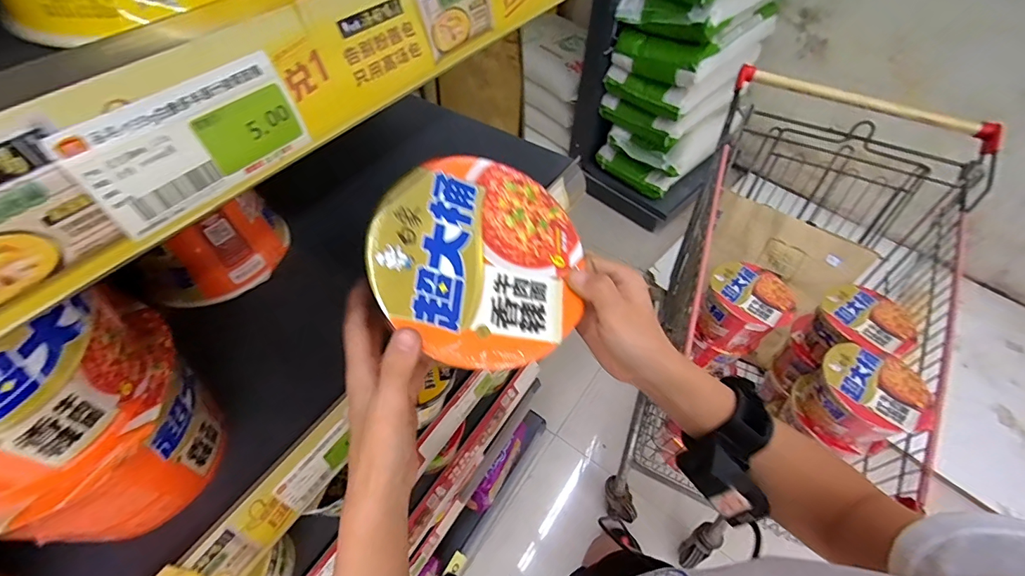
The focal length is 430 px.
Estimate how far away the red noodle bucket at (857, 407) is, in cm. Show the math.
Opposite edges: (819, 364), (926, 428)
Physical size ≈ 20.3 cm
Apparent size = √((926 − 819)² + (428 − 364)²) = 125 px
Distance from the camera = focal length × physical size / apparent size = 430 × 20.3 / 125 = 69.8 cm
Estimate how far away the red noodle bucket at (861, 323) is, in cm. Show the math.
Opposite edges: (804, 335), (918, 331)
Physical size ≈ 20.3 cm
Apparent size = √((918 − 804)² + (335 − 331)²) = 114 px
Distance from the camera = focal length × physical size / apparent size = 430 × 20.3 / 114 = 76.6 cm
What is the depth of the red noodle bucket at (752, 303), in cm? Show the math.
Opposite edges: (760, 266), (731, 353)
Physical size ≈ 17.3 cm
Apparent size = √((760 − 731)² + (353 − 266)²) = 92 px
Distance from the camera = focal length × physical size / apparent size = 430 × 17.3 / 92 = 80.9 cm
